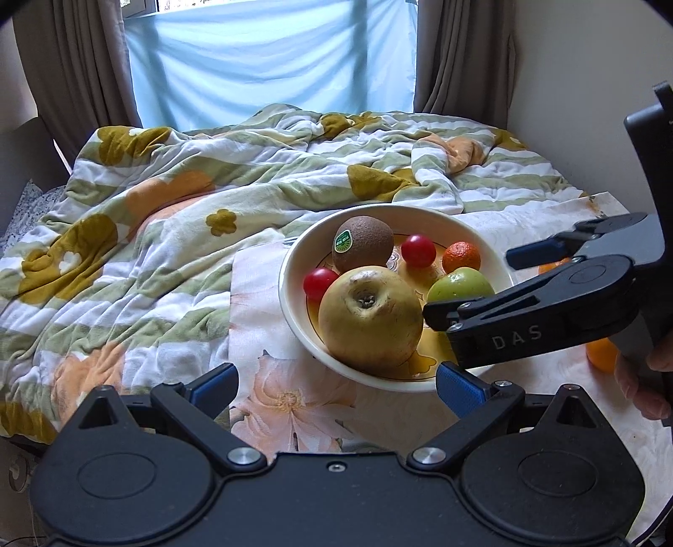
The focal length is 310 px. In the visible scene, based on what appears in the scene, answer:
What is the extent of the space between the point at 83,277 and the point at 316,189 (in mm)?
581

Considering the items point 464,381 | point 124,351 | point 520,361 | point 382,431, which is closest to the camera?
point 464,381

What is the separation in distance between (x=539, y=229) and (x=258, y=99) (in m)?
1.276

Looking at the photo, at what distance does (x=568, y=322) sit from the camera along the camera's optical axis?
91mm

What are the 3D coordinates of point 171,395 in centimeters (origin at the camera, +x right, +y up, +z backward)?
(-5.2, -3.2, -8.6)

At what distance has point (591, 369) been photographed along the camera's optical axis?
0.203m

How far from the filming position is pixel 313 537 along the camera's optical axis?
4.1 cm

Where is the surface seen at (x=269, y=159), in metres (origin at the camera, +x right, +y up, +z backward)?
(-0.174, 0.352, -0.754)

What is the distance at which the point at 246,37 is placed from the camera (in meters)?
0.927

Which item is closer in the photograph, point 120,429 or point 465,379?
point 120,429

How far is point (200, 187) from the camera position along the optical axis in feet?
2.246

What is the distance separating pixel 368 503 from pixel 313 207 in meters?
0.646

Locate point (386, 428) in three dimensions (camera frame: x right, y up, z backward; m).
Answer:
(0.033, -0.088, -0.191)

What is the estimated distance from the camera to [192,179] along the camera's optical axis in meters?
0.667

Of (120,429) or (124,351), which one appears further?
(124,351)

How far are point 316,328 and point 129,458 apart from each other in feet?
0.607

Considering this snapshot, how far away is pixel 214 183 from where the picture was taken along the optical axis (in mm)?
704

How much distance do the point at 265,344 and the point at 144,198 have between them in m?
0.619

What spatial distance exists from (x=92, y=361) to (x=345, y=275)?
1.694 feet

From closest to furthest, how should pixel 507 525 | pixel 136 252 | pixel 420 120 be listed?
pixel 507 525 → pixel 136 252 → pixel 420 120

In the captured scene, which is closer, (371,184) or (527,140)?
(371,184)

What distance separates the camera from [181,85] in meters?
1.009

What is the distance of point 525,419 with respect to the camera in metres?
0.083
